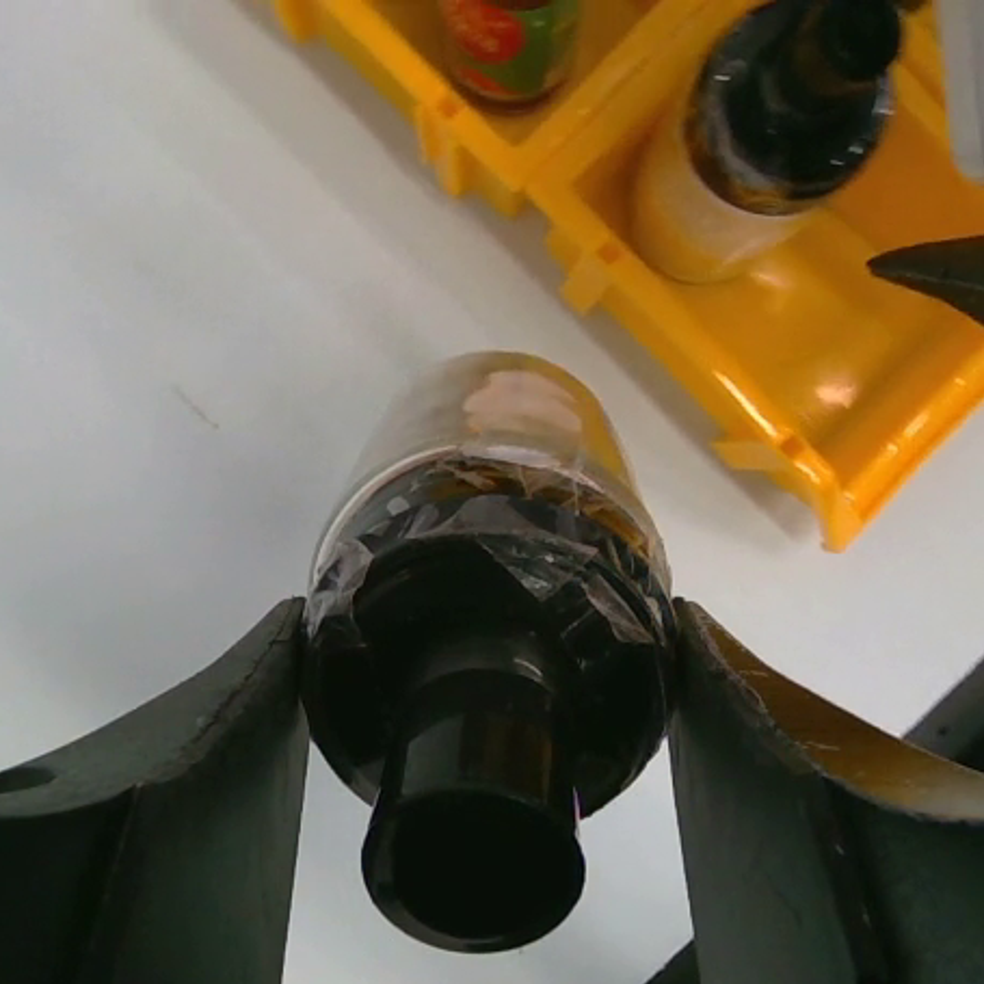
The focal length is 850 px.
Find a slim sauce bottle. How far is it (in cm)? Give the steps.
Location: (781, 120)
Edges: (697, 79), (843, 184)
Span in the image = sqrt((843 - 697)**2 + (184 - 79)**2) = 180 px
Real span ~ 5.3 cm
Distance from the camera = focal length * real span / span in the image = 850 * 5.3 / 180 = 25.0 cm
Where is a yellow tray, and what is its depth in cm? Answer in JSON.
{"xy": [833, 377], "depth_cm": 35.9}
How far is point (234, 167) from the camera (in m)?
0.35
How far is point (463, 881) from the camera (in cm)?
9.7
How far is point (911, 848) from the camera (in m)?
0.06
